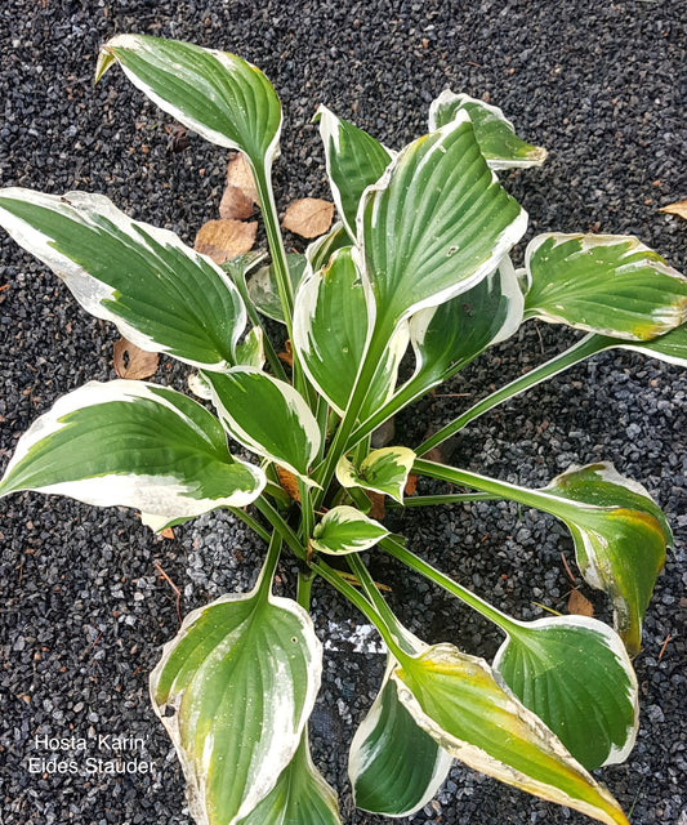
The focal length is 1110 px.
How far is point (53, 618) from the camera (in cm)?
87.7
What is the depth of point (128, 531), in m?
0.897
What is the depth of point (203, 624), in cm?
70.3
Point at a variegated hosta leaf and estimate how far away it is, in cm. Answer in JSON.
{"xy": [433, 224], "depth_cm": 68.4}
